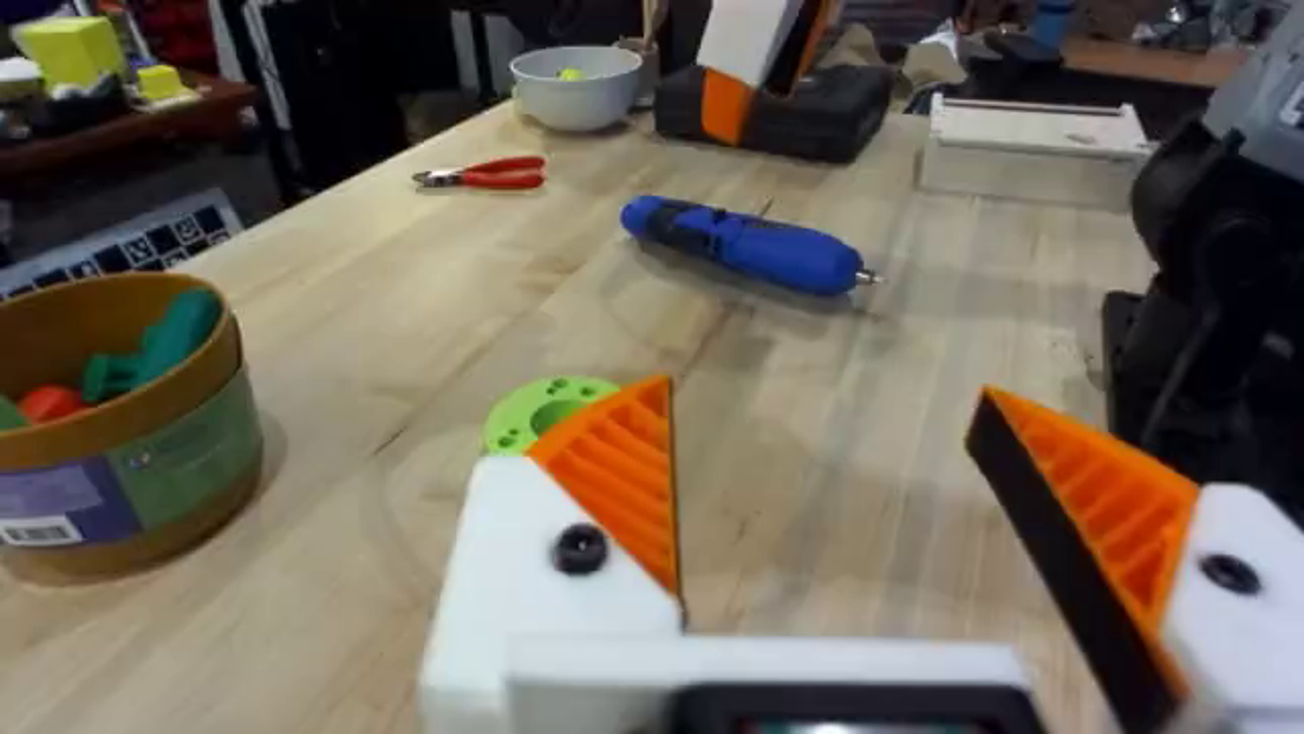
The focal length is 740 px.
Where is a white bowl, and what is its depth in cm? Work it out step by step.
Pixel: (575, 86)
Edges: (514, 88), (638, 88)
Size in pixels = 638 - 514 = 124 px
Actual size: about 14.0 cm
Depth = focal length * actual size / size in pixels = 740 * 14.0 / 124 = 83.5 cm
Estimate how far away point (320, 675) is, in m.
0.314
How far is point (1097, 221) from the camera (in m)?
0.656
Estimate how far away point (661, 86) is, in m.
0.823
